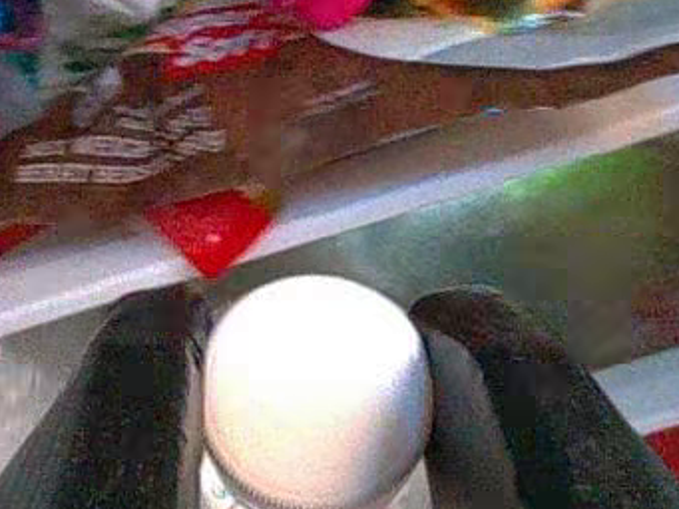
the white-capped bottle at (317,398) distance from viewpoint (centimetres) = 8.9
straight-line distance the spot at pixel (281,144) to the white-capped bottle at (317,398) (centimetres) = 14.0
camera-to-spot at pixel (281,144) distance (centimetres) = 22.1
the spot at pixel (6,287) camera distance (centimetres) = 23.4
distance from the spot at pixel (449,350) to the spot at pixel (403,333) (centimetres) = 0.8
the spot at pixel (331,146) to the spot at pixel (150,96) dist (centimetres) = 6.1
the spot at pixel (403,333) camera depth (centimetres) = 9.4
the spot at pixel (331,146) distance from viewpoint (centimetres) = 21.9
